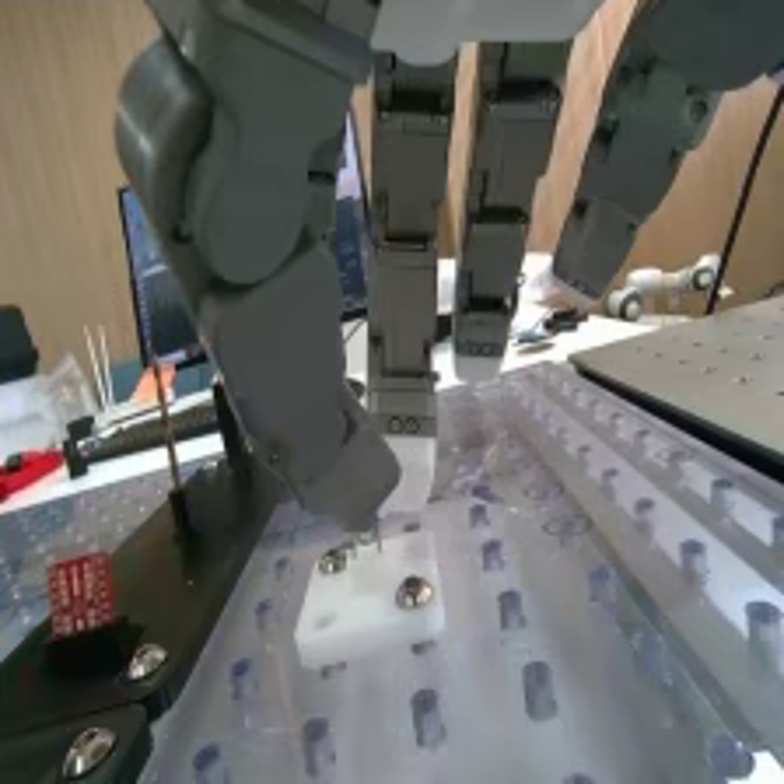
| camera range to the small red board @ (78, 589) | 0.143 m |
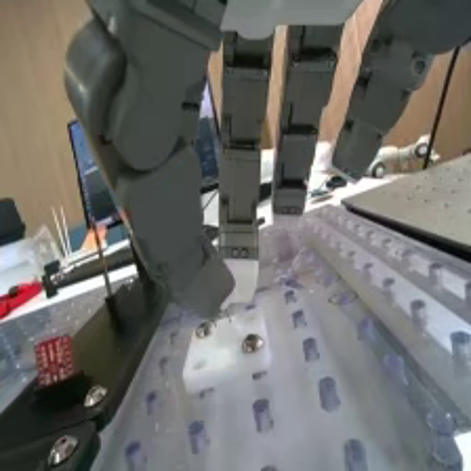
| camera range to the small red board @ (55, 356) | 0.144 m |
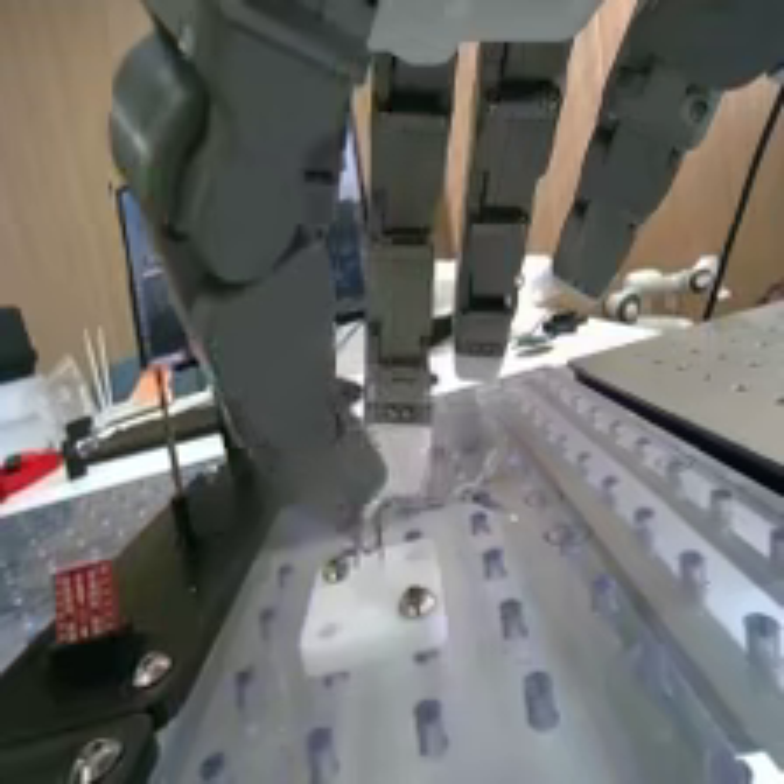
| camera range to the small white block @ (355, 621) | 0.129 m |
